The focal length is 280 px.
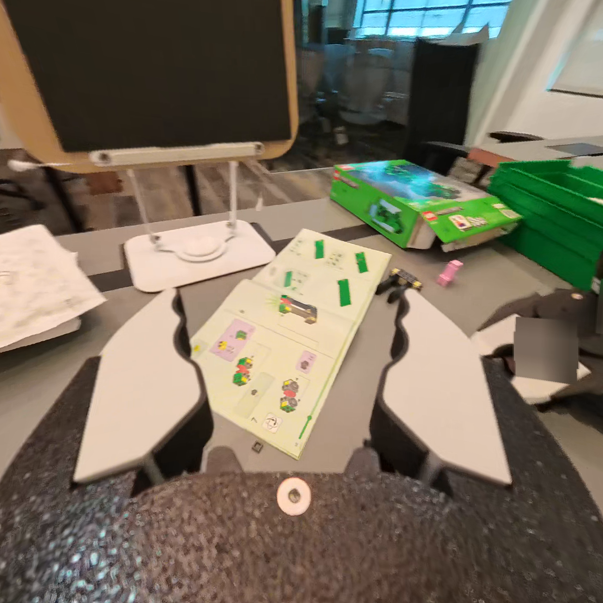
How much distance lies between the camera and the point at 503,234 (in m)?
0.597

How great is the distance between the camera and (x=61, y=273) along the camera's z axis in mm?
336

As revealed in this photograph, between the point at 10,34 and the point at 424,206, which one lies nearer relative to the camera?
the point at 10,34

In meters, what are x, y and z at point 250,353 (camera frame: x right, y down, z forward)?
(-0.062, 0.062, 0.331)

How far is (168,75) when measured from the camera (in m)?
0.321

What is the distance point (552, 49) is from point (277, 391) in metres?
4.802

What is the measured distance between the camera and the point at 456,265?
0.450 m

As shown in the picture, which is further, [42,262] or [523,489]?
[42,262]

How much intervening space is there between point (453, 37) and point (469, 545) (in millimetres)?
2910

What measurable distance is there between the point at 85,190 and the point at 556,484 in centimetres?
282.9

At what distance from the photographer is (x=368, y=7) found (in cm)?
445.6

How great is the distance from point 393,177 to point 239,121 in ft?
1.231

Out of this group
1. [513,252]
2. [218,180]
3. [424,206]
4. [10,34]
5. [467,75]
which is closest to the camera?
[10,34]

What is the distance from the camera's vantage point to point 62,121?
0.954ft

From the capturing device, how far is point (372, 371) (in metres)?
0.331

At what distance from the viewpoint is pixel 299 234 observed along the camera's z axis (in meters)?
0.547

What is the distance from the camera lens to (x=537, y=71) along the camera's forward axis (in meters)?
3.240

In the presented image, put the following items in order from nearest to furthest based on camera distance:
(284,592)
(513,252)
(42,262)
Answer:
(284,592) → (42,262) → (513,252)

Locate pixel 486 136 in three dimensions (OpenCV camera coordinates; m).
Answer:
(2.394, -2.153, 3.732)

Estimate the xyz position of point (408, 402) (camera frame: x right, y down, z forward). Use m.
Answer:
(0.027, 0.026, 0.072)

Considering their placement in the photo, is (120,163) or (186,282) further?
(186,282)

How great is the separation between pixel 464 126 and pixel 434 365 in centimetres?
175.4

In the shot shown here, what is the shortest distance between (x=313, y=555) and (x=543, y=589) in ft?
0.116
